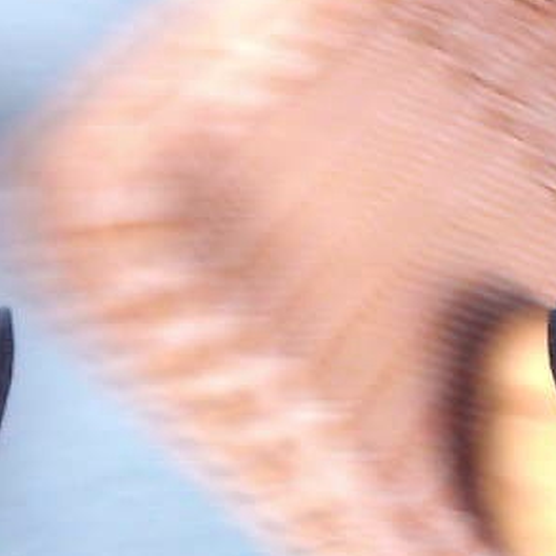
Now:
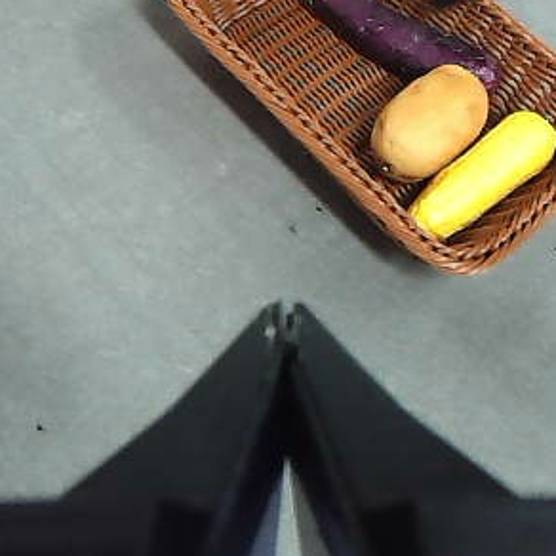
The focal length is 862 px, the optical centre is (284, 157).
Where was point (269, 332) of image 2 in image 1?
on the gripper
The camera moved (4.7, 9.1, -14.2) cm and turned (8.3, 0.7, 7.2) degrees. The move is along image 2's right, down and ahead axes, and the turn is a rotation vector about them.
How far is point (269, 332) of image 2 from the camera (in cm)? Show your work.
Same point in image 1: it moves with the camera, so can't triangulate
Depth ≈ 11.7 cm
